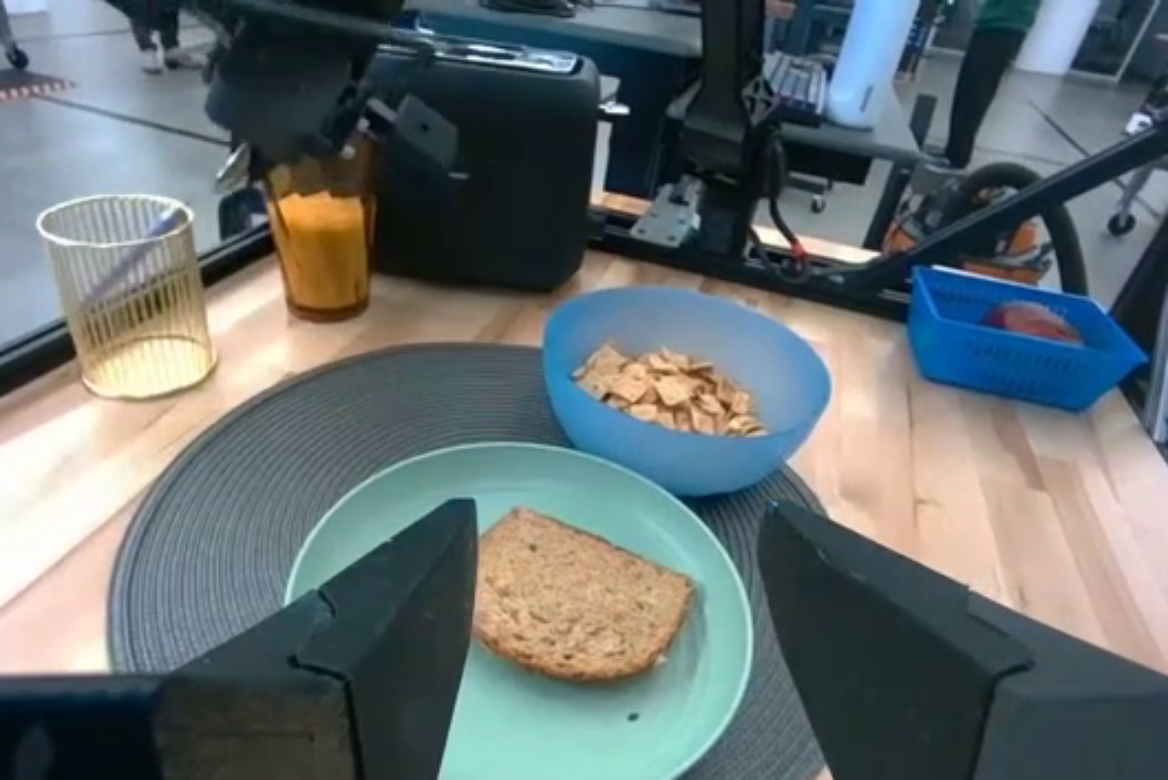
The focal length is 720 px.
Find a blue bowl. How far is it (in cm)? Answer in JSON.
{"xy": [645, 319], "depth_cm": 51.3}
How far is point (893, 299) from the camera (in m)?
0.662
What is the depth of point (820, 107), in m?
1.112
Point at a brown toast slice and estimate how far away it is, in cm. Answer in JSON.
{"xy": [581, 606], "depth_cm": 31.7}
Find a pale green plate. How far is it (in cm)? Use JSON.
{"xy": [553, 739], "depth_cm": 27.9}
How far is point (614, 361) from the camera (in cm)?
48.2
